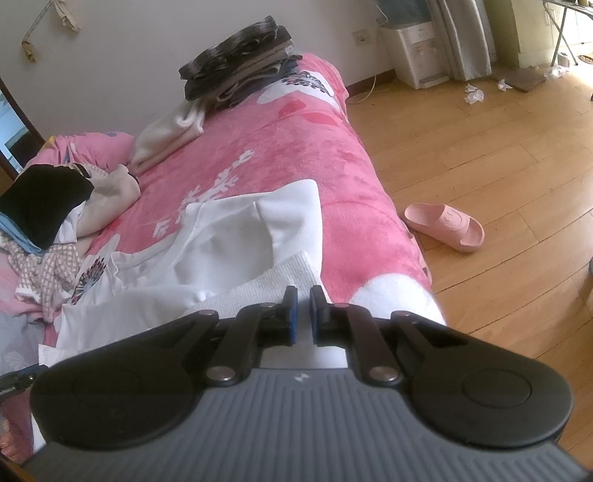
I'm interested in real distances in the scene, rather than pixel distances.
Kindly provide the distance between the spot at 188,131 and the spot at 399,323. No need to be exact.
Answer: Approx. 61 cm
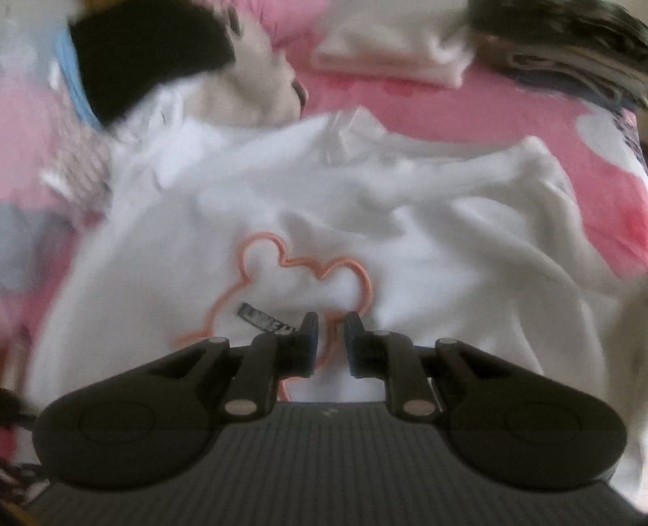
Kindly provide the distance between the spot at 406,363 and the spot at 499,387. No need to be exact.
Answer: Approx. 3 cm
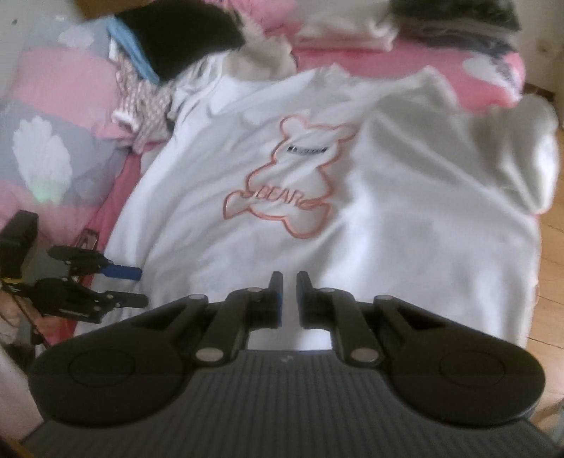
Kindly provide the distance between the spot at 380,391 and the spot at 236,304. No need to be exact.
Answer: Approx. 6 cm
